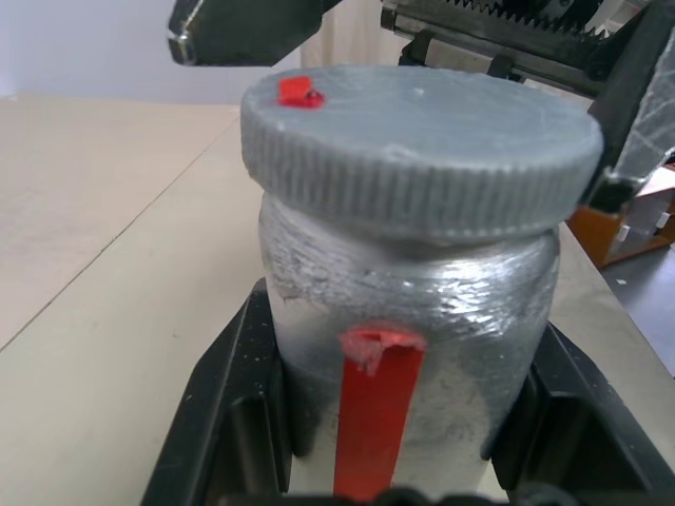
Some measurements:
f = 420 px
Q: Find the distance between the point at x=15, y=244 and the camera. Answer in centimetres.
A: 29.9 cm or so.
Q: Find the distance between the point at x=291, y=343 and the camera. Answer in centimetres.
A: 6.1 cm or so.
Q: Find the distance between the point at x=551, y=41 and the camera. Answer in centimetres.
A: 9.1 cm or so.
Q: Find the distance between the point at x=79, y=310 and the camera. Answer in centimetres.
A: 23.9 cm or so.
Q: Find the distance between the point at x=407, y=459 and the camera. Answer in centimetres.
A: 6.4 cm or so.
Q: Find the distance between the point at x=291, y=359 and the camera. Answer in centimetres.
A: 6.2 cm or so.
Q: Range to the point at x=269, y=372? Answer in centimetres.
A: The point at x=269, y=372 sits about 6.1 cm away.
